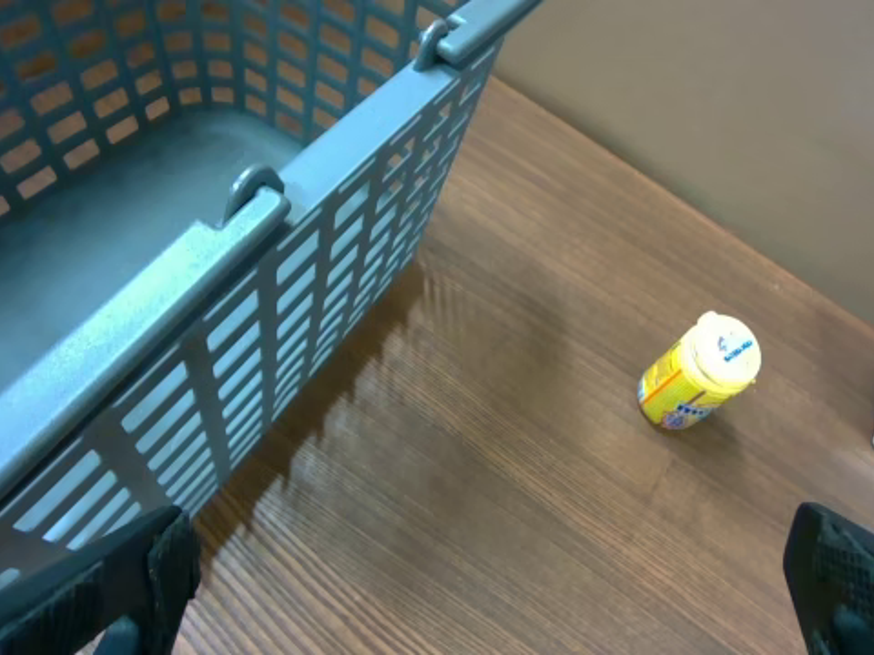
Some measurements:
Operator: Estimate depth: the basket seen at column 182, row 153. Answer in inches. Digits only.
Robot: 18.4
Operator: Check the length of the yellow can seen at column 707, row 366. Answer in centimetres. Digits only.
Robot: 10.3
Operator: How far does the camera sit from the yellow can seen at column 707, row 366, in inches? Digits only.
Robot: 16.1
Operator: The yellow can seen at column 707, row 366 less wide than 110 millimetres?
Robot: yes
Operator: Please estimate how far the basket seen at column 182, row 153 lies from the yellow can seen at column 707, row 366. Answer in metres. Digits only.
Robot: 0.433
